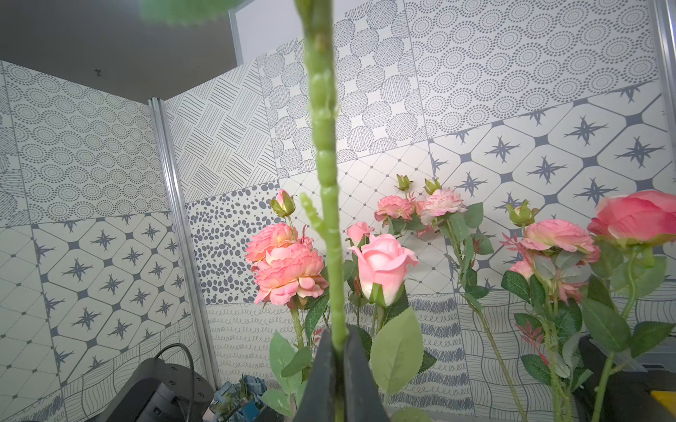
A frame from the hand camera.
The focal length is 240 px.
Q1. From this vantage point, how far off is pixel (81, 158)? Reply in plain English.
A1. That's 60.0 centimeters.

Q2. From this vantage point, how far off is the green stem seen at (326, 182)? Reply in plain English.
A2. Somewhere near 6.9 centimeters.

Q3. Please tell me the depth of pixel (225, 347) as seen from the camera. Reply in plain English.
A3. 80.8 centimeters from the camera.

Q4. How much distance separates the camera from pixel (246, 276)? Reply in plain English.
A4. It's roughly 75.5 centimeters from the lens.

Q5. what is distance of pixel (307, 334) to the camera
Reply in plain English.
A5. Somewhere near 22.8 centimeters.

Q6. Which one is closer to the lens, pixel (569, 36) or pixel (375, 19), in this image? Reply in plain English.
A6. Pixel (569, 36), by the look of it.

